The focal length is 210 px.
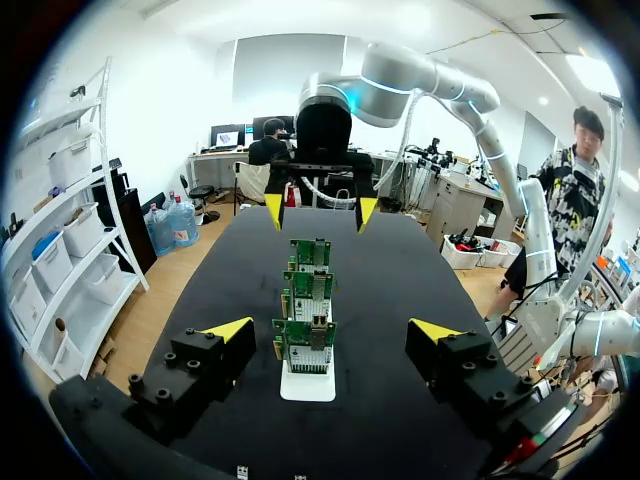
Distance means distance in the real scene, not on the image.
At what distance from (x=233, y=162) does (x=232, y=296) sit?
3050 mm

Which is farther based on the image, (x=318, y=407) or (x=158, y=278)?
(x=158, y=278)

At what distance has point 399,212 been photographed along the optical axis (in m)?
2.782

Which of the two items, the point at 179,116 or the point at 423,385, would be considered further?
the point at 179,116

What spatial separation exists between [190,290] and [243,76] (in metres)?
3.346

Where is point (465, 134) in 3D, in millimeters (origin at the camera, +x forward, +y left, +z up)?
(2548, -2196, 1785)

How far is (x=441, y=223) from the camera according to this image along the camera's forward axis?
1.947 metres

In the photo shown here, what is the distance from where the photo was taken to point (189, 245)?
1.749 meters

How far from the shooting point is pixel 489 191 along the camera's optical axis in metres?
1.849

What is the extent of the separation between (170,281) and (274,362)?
1.578m

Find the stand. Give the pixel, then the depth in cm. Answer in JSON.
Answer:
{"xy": [307, 384], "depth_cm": 26.2}

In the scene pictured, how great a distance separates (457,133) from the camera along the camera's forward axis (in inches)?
100.78

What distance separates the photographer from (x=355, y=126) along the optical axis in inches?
104.57

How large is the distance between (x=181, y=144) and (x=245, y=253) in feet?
8.489

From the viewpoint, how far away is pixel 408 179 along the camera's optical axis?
2.650 m

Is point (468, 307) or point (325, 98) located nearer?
point (325, 98)

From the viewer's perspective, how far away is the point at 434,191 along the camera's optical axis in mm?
2310

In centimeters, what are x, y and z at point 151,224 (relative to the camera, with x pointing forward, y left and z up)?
(140.4, 163.0, 18.3)
